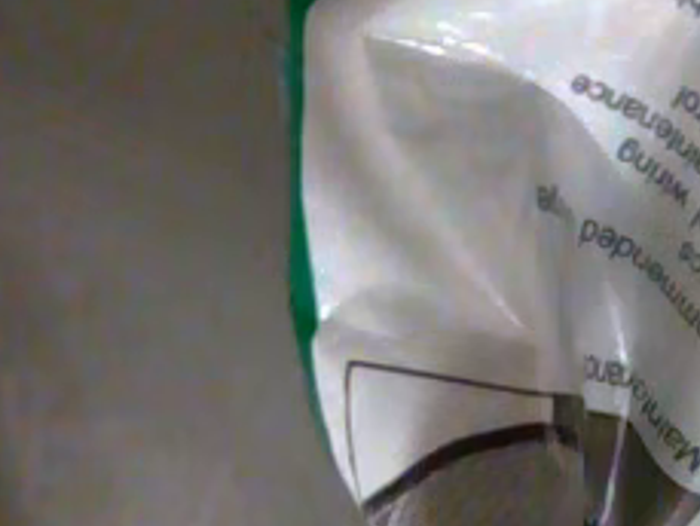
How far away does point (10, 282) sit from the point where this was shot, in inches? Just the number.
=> 5.6
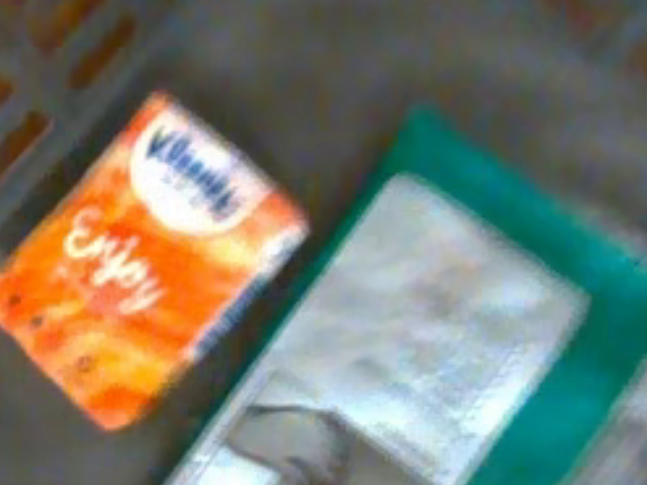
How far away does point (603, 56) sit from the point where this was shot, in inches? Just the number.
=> 9.2
